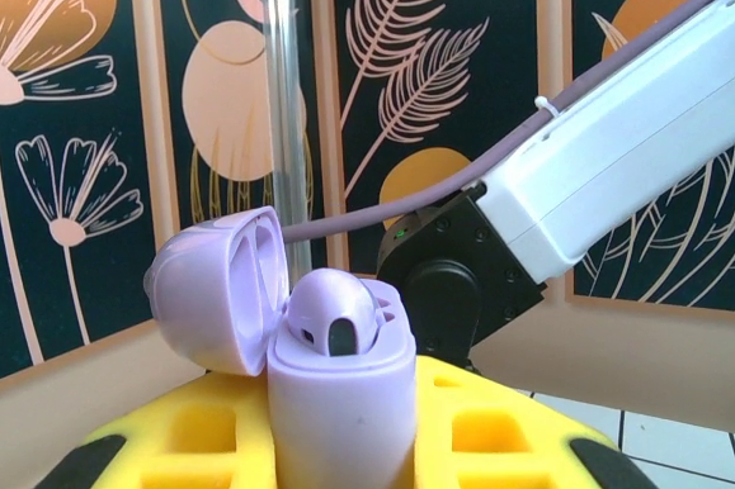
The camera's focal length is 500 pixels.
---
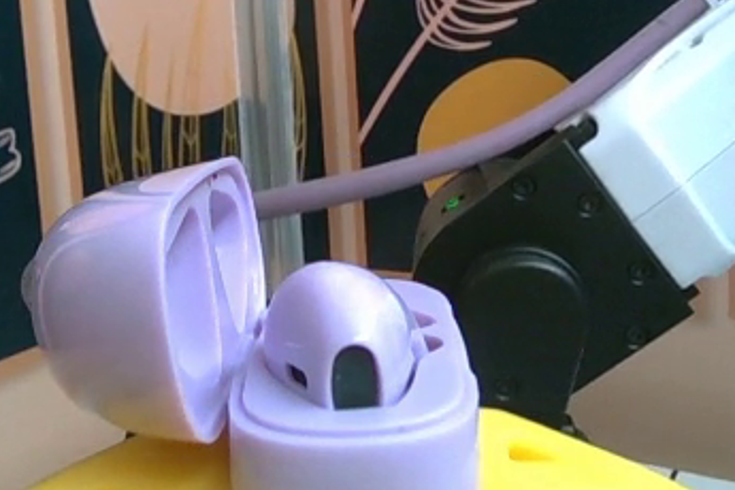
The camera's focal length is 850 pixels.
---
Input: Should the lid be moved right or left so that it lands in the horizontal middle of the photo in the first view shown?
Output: right
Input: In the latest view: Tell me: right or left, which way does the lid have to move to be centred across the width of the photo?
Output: right
